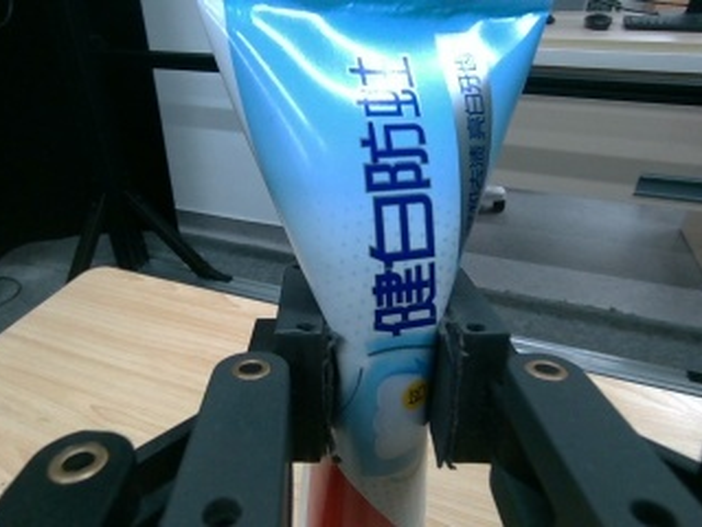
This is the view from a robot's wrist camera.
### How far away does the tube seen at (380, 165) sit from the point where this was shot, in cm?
roughly 7.4 cm

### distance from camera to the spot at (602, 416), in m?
roughly 0.062 m

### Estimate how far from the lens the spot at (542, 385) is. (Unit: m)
roughly 0.069 m

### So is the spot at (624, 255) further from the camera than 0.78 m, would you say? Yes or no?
yes

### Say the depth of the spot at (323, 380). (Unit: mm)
roughly 79 mm

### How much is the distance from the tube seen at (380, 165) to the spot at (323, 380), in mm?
roughly 36 mm

